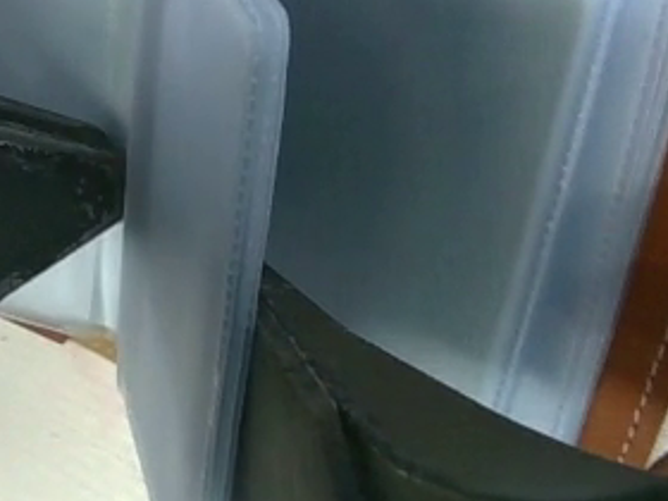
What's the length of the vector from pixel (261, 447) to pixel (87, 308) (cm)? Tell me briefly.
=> It's about 10 cm.
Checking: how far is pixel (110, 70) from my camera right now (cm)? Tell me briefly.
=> About 17 cm.
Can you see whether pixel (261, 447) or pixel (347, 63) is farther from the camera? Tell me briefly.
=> It's pixel (347, 63).
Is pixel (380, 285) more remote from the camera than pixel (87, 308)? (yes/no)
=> No.
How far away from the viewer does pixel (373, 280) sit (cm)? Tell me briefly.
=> Its depth is about 16 cm.
